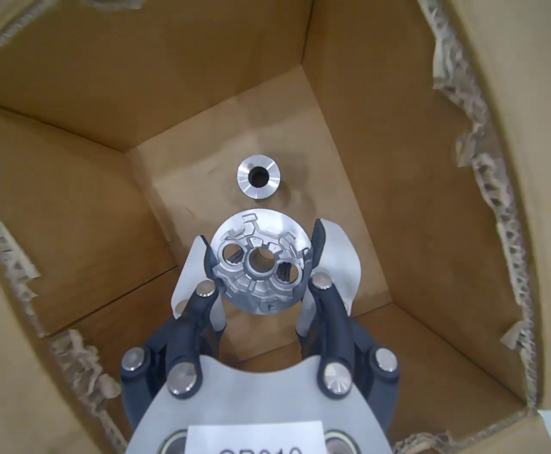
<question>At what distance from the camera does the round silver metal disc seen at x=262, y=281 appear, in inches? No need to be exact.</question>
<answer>~5in</answer>
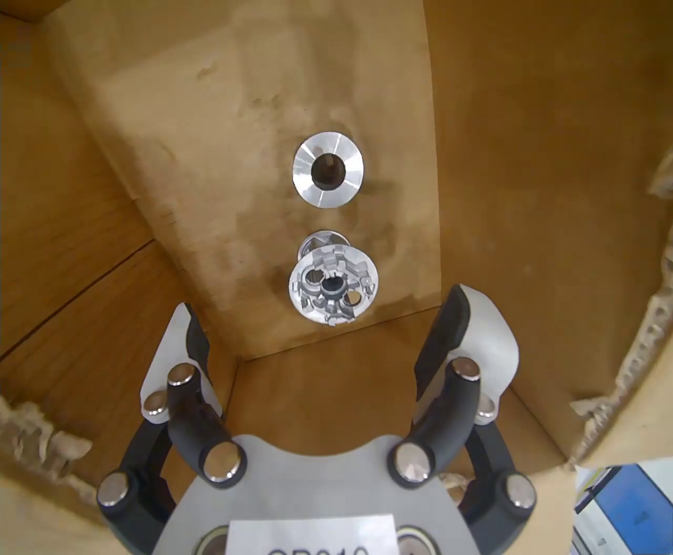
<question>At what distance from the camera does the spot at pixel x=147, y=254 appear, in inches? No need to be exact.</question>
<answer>~8in</answer>
